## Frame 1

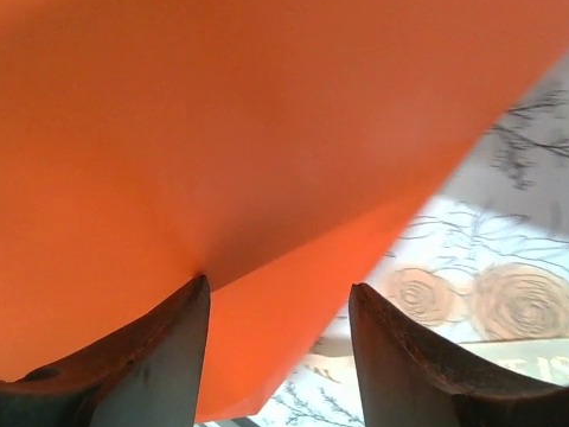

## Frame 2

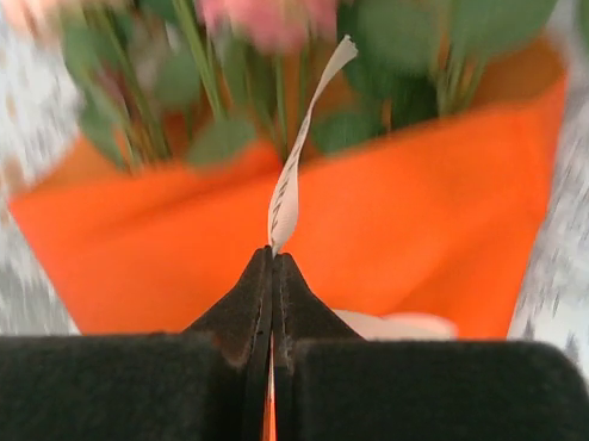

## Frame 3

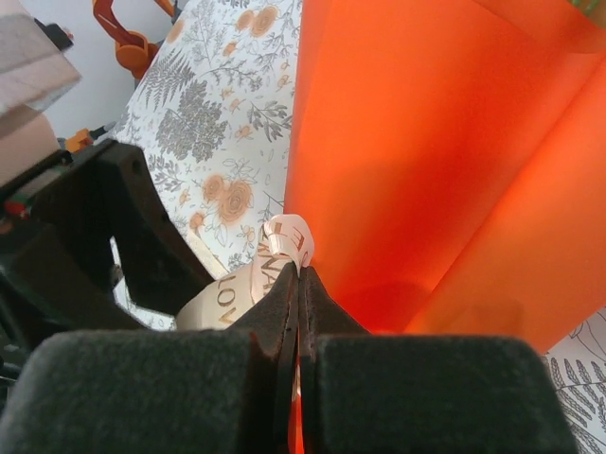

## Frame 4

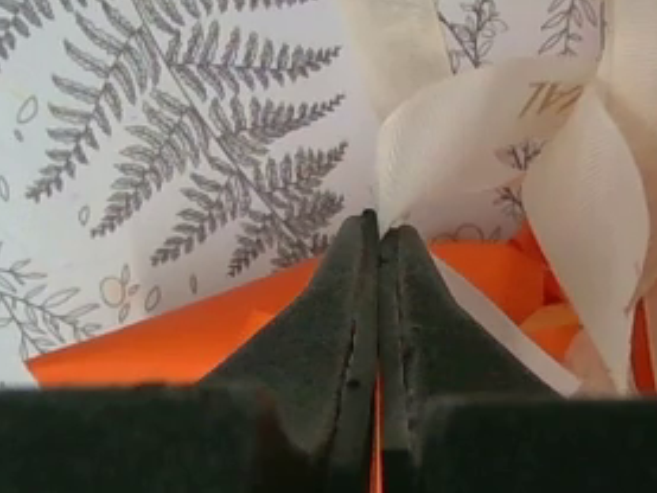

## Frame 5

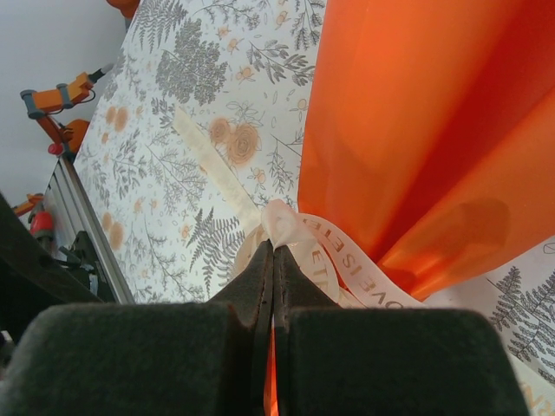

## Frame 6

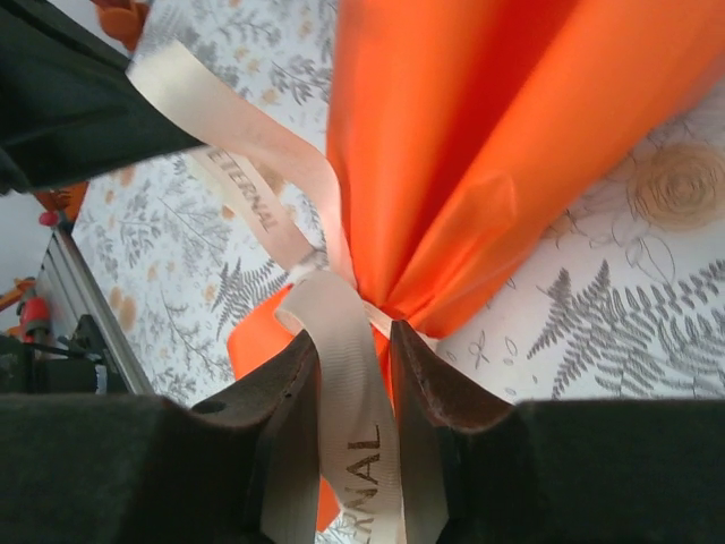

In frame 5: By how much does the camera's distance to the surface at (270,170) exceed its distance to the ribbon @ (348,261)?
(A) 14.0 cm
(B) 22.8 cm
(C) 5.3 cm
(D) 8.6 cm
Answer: A
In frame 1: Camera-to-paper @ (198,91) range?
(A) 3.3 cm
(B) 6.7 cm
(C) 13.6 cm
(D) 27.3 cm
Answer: C
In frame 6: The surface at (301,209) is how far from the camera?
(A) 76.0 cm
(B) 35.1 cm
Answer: B
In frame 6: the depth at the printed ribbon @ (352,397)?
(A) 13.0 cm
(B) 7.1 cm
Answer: A
